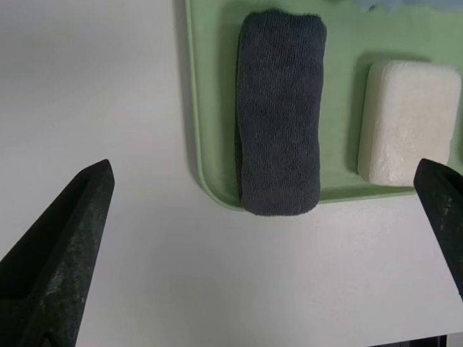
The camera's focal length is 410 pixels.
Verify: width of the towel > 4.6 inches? No.
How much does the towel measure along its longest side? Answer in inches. 4.9 inches.
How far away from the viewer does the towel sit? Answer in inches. 9.6 inches.
